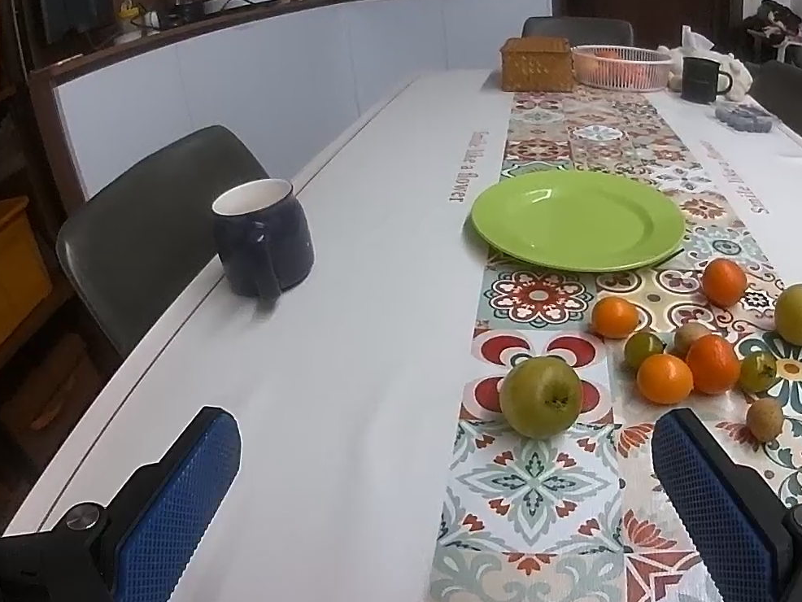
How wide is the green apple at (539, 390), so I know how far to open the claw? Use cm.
approximately 4.7 cm
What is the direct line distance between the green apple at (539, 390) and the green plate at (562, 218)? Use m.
approximately 0.281 m
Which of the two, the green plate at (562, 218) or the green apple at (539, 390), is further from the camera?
the green plate
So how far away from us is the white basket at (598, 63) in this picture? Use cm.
approximately 103.2 cm
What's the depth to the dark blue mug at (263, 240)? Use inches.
approximately 15.3 in
